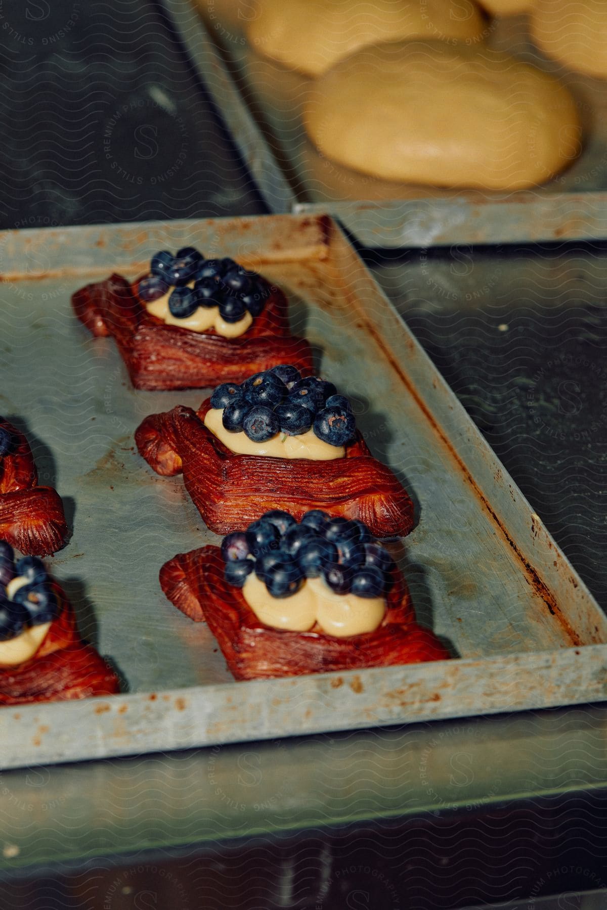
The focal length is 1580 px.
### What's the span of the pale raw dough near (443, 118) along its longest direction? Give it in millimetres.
148 millimetres.

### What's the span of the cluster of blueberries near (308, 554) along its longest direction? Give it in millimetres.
62 millimetres.

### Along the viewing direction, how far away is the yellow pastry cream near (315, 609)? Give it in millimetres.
563 millimetres.

